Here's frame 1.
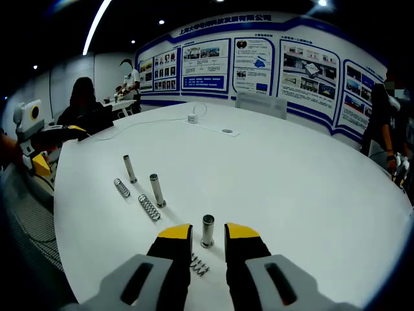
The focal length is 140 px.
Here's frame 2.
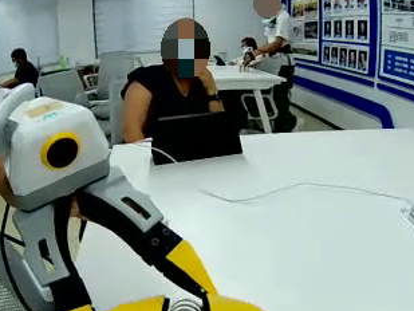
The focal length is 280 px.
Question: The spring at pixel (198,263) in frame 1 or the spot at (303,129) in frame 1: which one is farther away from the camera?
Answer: spot at (303,129) in frame 1

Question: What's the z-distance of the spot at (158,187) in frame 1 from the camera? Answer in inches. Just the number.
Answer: 7.1

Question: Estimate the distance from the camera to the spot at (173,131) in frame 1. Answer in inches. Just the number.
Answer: 19.3

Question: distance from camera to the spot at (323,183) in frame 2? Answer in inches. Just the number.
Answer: 22.6

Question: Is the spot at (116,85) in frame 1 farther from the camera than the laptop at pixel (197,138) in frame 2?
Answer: yep

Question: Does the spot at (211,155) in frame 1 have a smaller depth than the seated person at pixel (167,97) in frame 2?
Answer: yep

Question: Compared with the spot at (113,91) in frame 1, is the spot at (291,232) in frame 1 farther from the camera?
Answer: nope

